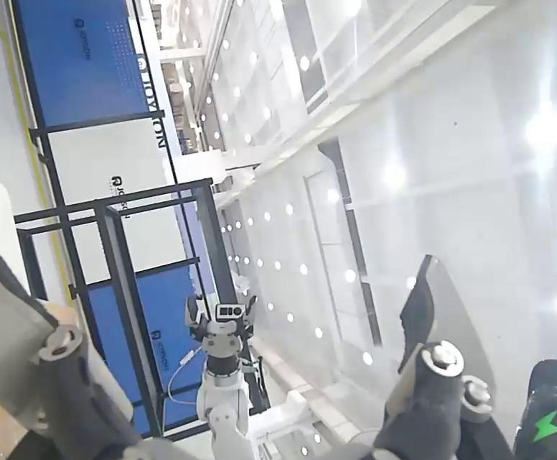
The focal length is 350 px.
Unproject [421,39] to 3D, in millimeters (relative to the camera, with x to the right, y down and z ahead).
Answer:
(1629, -2167, 4016)

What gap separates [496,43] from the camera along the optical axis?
145.68 inches

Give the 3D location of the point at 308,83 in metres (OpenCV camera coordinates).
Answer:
(0.406, -2.003, 4.811)

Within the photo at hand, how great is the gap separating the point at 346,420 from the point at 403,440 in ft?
19.30

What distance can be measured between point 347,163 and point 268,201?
4.873 feet

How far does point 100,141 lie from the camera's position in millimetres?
2921

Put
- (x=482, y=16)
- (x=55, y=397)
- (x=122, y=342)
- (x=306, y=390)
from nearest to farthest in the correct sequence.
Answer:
(x=55, y=397)
(x=122, y=342)
(x=482, y=16)
(x=306, y=390)

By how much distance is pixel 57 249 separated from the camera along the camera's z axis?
274.3 centimetres

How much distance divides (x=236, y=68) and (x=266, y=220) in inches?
97.29

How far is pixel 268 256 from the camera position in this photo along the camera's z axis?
6046mm

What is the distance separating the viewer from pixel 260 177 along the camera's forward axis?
19.394ft

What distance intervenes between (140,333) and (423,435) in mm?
1252

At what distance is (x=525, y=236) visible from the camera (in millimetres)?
3674

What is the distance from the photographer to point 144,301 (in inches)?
116.84

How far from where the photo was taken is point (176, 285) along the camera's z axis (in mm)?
3062

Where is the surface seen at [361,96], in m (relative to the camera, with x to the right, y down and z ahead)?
(1.065, -1.713, 4.543)

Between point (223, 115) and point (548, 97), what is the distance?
14.108 feet

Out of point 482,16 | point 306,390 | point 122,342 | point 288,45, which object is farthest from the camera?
point 306,390

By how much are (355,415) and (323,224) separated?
2.95 metres

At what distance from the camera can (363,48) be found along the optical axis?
4.25 meters

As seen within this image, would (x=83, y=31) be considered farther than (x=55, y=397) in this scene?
Yes

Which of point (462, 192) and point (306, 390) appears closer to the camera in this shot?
point (462, 192)

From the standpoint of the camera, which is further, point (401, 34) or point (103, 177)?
point (401, 34)
